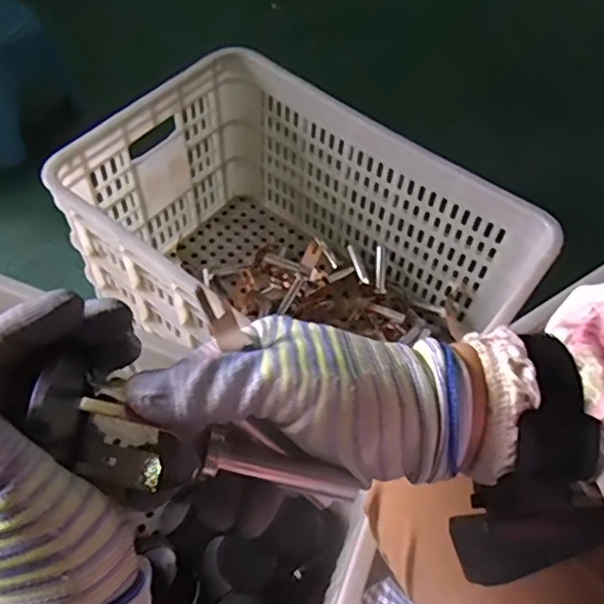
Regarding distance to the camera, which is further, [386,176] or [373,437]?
[386,176]

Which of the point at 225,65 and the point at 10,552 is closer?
the point at 10,552

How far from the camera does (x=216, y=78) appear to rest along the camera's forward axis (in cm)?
85.5

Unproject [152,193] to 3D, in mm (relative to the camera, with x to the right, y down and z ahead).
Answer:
(-211, -152, 870)

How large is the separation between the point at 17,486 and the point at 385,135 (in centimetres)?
64.8

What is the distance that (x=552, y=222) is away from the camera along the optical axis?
2.287 ft

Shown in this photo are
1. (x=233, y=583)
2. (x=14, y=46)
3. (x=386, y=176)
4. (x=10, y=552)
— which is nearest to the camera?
(x=10, y=552)

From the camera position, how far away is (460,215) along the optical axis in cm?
77.2

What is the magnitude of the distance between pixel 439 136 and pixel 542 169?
361 mm

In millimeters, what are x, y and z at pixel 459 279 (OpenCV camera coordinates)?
(216, -30, 850)

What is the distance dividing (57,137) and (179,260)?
394mm

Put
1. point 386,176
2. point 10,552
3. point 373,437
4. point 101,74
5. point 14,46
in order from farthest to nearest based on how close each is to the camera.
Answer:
point 101,74
point 14,46
point 386,176
point 373,437
point 10,552

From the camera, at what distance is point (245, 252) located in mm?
988

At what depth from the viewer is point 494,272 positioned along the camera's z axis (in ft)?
2.630

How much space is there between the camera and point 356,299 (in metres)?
0.904

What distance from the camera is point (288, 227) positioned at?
101.4 cm

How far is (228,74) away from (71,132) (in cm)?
45.1

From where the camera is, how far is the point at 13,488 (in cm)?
21.5

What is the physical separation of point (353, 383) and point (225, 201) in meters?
0.819

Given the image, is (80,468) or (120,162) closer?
(80,468)

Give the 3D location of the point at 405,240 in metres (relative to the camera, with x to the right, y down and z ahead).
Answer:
(0.146, -0.087, 0.866)

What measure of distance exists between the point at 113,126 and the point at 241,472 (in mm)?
608

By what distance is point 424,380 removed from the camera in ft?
0.857
